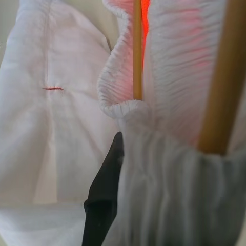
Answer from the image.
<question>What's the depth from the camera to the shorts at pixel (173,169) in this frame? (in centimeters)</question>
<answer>8.0 cm</answer>
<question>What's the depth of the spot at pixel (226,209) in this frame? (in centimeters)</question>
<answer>6.9 cm</answer>
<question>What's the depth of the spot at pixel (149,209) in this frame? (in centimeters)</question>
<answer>6.4 cm</answer>
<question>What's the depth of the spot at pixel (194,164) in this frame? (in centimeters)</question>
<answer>7.8 cm</answer>
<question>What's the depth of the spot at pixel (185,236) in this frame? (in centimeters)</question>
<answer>6.2 cm</answer>
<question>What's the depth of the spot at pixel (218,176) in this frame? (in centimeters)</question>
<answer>7.7 cm</answer>
